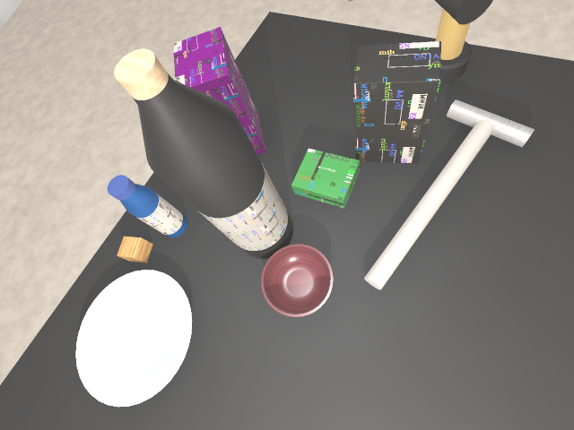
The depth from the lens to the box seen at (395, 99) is 0.37 metres.
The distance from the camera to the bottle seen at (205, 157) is 0.26 metres.
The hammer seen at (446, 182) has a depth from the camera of 0.43 metres.
